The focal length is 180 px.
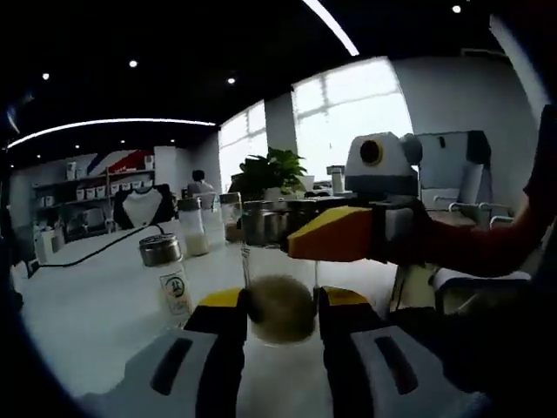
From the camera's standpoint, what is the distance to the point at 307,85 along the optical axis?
2.46 metres

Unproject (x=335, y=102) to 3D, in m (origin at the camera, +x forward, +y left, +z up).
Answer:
(2.238, -0.728, 1.519)

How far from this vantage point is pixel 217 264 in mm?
304

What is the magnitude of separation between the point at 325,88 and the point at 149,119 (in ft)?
10.72

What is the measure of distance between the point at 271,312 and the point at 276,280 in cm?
2.0

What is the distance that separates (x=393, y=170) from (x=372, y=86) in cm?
256.4

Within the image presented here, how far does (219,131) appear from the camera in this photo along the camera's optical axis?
408.3 centimetres

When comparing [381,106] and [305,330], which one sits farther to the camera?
[381,106]

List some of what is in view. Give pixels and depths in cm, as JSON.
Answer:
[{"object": "short labelled jar", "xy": [167, 272], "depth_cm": 13.5}]

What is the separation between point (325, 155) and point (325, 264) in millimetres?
2437

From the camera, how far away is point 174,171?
4.41 meters

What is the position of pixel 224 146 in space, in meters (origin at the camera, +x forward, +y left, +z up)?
(4.060, 1.454, 1.481)

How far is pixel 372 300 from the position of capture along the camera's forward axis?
158 mm

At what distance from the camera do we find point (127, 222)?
85.0cm

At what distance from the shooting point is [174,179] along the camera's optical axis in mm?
4399

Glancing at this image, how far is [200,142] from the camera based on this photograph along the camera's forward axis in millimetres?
4699

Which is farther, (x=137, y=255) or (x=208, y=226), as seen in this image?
(x=208, y=226)

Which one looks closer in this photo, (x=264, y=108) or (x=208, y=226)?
(x=208, y=226)
